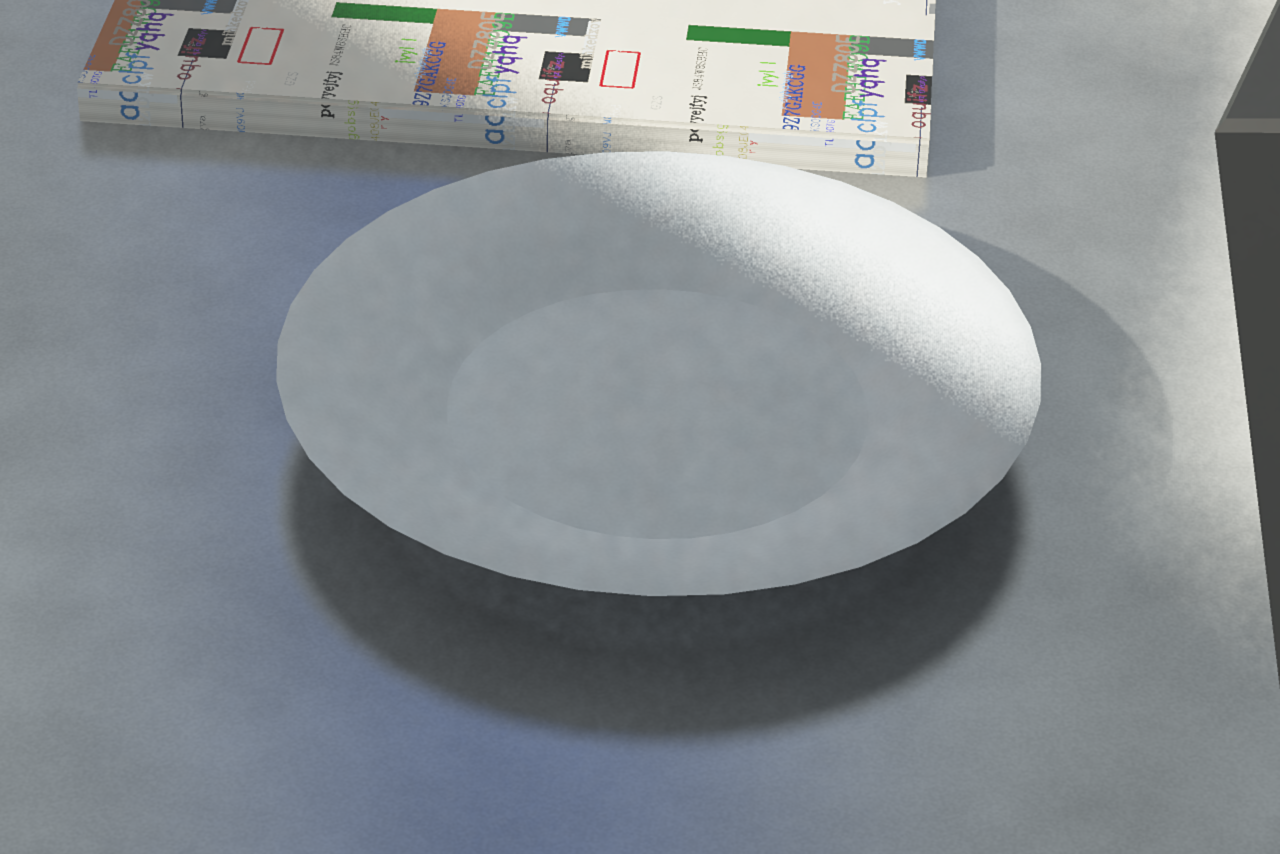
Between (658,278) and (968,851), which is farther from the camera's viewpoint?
(658,278)

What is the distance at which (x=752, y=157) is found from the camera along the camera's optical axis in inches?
28.58

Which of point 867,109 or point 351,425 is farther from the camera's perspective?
point 867,109

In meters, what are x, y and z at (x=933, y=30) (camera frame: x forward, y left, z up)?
(0.758, -0.067, 0.090)

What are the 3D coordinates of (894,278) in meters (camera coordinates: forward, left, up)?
(0.671, -0.051, 0.030)

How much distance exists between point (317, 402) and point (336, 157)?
0.11 metres

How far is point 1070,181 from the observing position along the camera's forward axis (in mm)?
725

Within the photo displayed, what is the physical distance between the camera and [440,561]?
2.017 ft

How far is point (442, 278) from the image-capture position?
2.198 feet

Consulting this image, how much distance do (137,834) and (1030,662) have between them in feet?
0.53

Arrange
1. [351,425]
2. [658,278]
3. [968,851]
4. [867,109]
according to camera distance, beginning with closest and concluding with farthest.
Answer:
[968,851] → [351,425] → [658,278] → [867,109]

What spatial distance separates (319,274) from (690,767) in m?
0.14

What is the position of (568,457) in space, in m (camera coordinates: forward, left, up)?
(0.634, 0.014, -0.006)

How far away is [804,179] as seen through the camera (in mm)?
691

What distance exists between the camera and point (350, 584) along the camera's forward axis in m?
0.61

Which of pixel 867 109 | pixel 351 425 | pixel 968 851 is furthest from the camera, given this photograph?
pixel 867 109

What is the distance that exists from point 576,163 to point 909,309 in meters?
0.08

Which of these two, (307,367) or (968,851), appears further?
(307,367)

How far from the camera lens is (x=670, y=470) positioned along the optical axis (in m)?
0.63

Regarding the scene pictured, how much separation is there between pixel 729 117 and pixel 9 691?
22.4 cm

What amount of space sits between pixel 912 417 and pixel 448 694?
4.45 inches

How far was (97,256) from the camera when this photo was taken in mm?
694

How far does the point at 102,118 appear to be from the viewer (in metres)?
0.74
